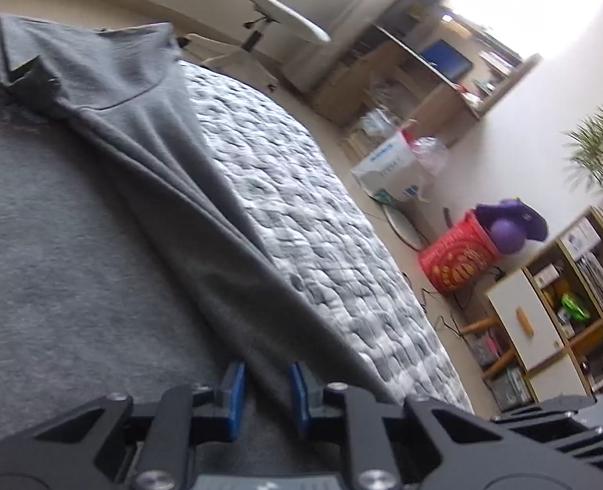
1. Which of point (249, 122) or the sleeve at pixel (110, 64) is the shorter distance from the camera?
sleeve at pixel (110, 64)
